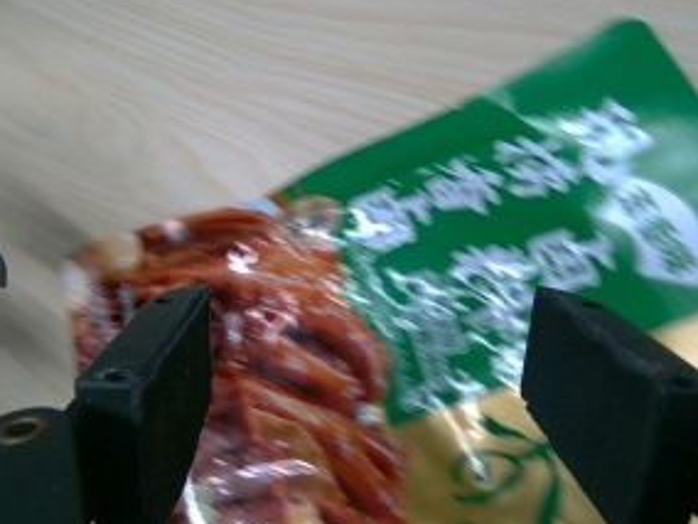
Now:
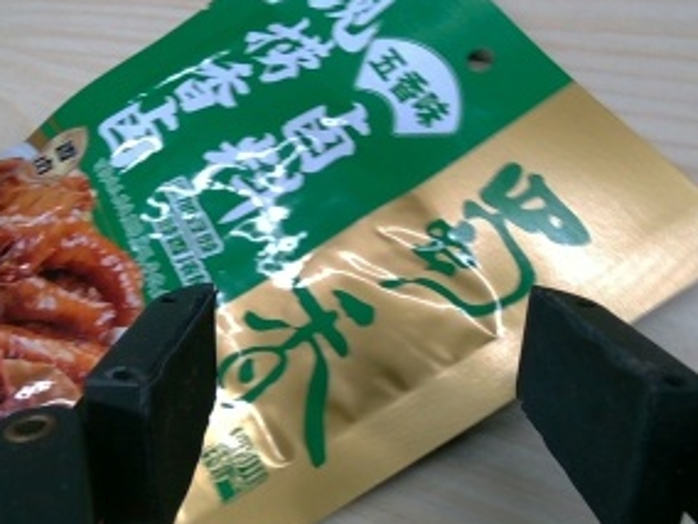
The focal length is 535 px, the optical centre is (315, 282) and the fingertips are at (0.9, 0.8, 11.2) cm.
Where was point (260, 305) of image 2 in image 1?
[500, 412]
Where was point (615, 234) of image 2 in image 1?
out of view
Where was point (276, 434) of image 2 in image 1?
out of view
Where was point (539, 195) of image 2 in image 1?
out of view
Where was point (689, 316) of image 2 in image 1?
out of view
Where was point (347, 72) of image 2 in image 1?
[596, 203]
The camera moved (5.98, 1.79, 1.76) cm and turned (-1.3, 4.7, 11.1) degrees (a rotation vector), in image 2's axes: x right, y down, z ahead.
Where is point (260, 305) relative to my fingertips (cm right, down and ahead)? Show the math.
Same point in image 1: (500, 412)
Lens distortion: small
With the camera's turn undone = (500, 412) rotated by (1.3, -4.7, -11.1) degrees = (471, 363)
Shift in x = 471 - 260 = 211 px
Pixels from centre = 471 - 315 = 156 px
Depth = (focal length × move right - pixels from centre × move ahead) / shift = (535 × 5.98 - 156 × 1.76) / 211 = (3199.3 - 274.56) / 211 = 2924.74 / 211 = 13.9 cm
Right of the camera = (x - centre x) × depth / focal length = (260 - 315) × 13.9 / 535 = -1.4 cm
Down from the camera = (y - centre y) × depth / focal length = (305 - 282) × 13.9 / 535 = 0.6 cm
From the fingertips = (right, down, depth) - fingertips = (-1.4, 0.6, 13.9) - (0.9, 0.8, 11.2) = (-2.3, -0.2, 2.7) cm
Between the fingers? no
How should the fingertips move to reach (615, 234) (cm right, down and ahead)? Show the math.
Same point in image 1: out of view, so can't triangulate
Estimated depth ≈ 12.7 cm
Right of the camera = (x - centre x) × depth / focal length = (615 - 315) × 12.7 / 535 = 7.1 cm
Down from the camera = (y - centre y) × depth / focal length = (234 - 282) × 12.7 / 535 = -1.1 cm
From the fingertips = (right, down, depth) - fingertips = (7.1, -1.1, 12.7) - (0.9, 0.8, 11.2) = (6.2, -1.9, 1.5) cm
Between the fingers? no
